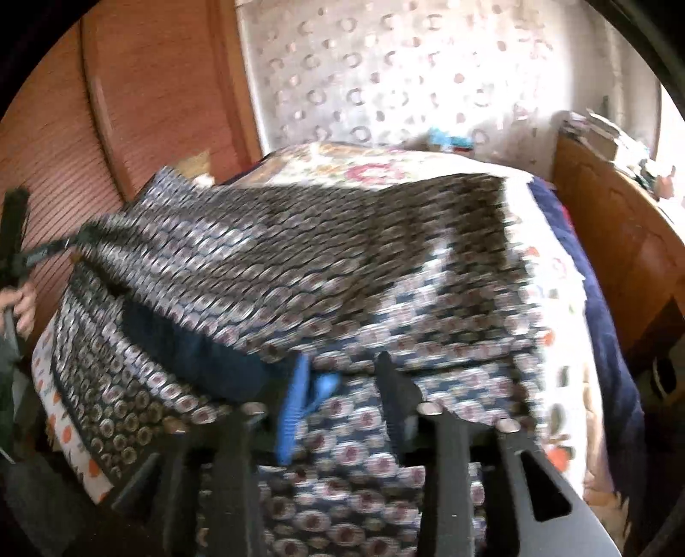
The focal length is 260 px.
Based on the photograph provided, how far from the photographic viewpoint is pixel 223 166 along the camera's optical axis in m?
1.114

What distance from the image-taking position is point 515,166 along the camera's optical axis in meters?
1.509

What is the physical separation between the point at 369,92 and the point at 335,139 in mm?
480

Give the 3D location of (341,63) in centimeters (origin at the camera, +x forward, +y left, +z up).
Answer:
(139.9, -0.5, 166.5)

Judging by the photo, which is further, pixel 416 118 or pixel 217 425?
pixel 416 118

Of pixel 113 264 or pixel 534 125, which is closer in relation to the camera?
pixel 113 264

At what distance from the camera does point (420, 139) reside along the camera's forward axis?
1679 mm

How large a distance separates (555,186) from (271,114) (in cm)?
232.6

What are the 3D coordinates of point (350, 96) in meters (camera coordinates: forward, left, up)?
(1.584, -0.071, 1.456)

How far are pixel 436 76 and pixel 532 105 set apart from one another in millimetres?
712

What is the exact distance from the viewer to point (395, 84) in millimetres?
1429

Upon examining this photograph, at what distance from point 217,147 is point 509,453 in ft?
4.538

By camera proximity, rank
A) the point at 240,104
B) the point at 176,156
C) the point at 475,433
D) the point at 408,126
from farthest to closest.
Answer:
the point at 408,126, the point at 240,104, the point at 176,156, the point at 475,433

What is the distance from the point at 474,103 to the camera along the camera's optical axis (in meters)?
1.332

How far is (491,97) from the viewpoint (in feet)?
4.057

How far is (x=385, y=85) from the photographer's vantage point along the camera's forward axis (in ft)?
4.775

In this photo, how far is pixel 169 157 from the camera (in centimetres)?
80.6

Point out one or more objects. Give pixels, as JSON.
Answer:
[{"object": "garment", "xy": [300, 257]}]
